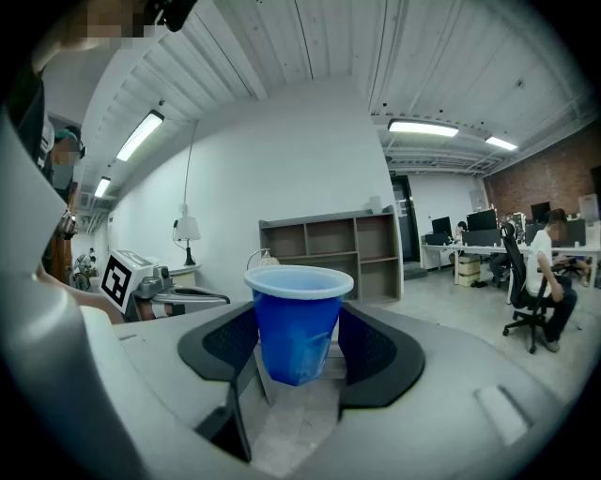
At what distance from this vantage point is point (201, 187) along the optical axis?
4.113 ft

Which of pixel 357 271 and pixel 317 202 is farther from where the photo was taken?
pixel 317 202

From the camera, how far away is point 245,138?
1.17 meters

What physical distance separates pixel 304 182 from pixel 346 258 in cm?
63.8

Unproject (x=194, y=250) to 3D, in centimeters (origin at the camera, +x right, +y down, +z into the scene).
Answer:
(-106.6, 14.3, 123.2)

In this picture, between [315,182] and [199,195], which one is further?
[199,195]

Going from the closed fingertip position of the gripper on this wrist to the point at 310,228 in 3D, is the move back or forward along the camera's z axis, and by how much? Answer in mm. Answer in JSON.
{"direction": "forward", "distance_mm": 904}

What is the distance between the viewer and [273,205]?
1077 mm

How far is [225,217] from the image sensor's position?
3.830 feet

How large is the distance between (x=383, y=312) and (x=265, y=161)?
1298 mm

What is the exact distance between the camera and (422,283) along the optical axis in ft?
8.10

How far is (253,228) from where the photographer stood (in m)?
1.10

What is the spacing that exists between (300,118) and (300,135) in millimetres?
208

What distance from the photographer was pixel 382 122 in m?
1.58

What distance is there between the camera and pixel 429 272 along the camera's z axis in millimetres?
2929

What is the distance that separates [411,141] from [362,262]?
2999 millimetres

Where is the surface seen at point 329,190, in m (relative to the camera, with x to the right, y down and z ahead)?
(0.208, -0.336, 0.996)

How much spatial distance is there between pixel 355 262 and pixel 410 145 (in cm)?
298.2

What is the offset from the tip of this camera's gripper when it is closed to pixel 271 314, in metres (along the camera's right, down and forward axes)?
(-0.009, -0.010, -0.034)

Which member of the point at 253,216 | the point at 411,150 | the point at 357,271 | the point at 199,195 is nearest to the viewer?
the point at 357,271

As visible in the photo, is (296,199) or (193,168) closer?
(296,199)

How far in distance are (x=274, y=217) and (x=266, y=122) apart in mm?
980

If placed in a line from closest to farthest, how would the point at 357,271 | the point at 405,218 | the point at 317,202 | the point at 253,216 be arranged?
1. the point at 357,271
2. the point at 317,202
3. the point at 253,216
4. the point at 405,218

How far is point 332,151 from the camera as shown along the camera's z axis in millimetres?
1000

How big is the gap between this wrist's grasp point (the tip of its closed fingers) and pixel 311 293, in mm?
48

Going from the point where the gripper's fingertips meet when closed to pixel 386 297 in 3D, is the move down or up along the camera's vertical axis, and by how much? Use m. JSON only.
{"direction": "down", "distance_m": 0.364}

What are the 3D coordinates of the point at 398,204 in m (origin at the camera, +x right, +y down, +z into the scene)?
(2.624, -0.855, 3.312)
